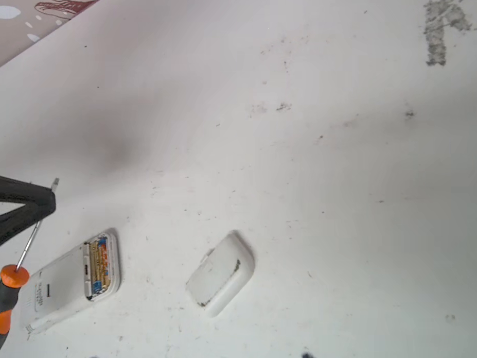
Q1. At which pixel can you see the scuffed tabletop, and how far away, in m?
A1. (351,141), 0.225 metres

